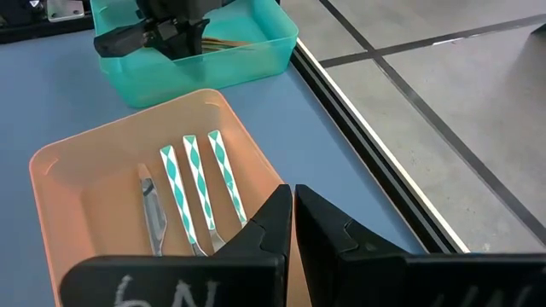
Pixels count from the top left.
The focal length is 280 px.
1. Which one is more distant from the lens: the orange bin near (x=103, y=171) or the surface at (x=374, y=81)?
the surface at (x=374, y=81)
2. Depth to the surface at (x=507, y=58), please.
184.2 cm
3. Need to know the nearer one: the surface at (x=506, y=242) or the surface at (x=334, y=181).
the surface at (x=334, y=181)
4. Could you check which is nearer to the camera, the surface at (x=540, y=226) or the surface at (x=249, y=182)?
the surface at (x=249, y=182)
